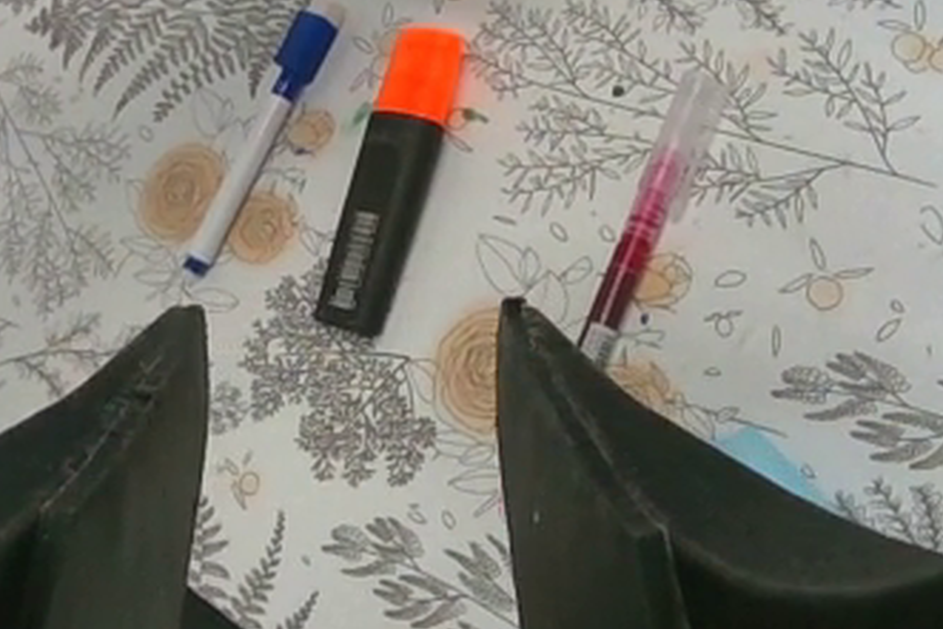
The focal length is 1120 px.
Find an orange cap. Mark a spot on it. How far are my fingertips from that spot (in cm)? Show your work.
Where the fingertips would meet: pixel (352, 333), depth ≈ 14.9 cm
Orange cap: pixel (423, 78), depth ≈ 37.5 cm
Forward = object depth - fingertip depth = 37.5 - 14.9 = 22.6 cm
Right of the fingertips ≈ 2.2 cm
Down from the fingertips ≈ -5.6 cm
Distance = √(forward² + right² + down²) = √(22.6² + 2.2² + (-5.6)²) = 23.4 cm
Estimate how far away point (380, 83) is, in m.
0.401
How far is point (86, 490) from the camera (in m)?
0.086
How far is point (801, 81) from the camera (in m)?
0.330
